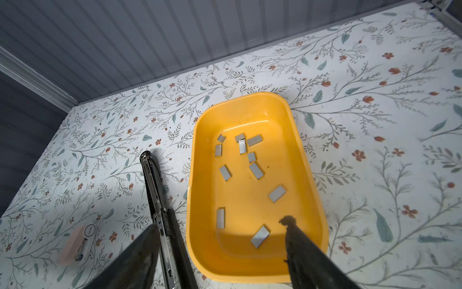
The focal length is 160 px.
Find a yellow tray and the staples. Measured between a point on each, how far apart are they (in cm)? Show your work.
Yellow tray: pixel (197, 150), depth ≈ 27.8 cm
Staples: pixel (256, 170), depth ≈ 28.0 cm
Gap in the image plane ≈ 10.7 cm
Depth gap = 28.0 − 27.8 = 0.2 cm
Total distance = √(gap in the image plane² + depth gap²) = √(10.7² + 0.2²) = 10.7 cm
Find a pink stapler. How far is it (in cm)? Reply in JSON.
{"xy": [77, 246], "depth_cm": 30.6}
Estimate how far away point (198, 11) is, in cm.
42.3
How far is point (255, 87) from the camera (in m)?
0.39
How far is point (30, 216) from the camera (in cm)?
42.7
